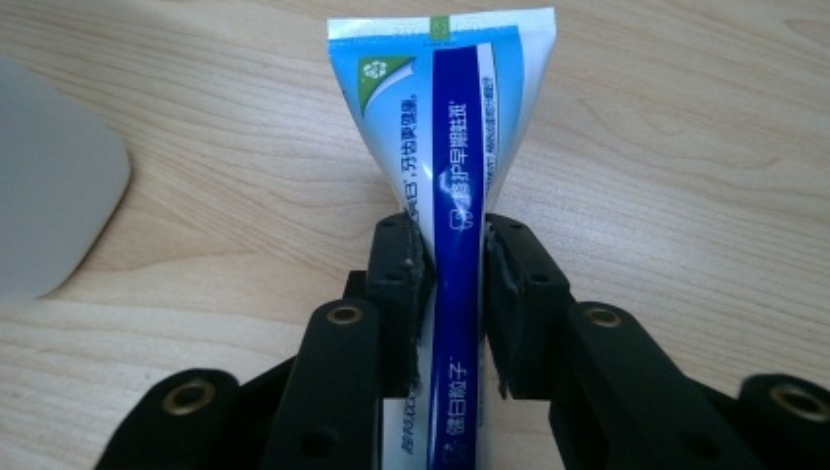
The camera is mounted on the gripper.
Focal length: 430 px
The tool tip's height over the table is 4 cm.
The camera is 15 cm above the table.
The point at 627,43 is 0 cm above the table.
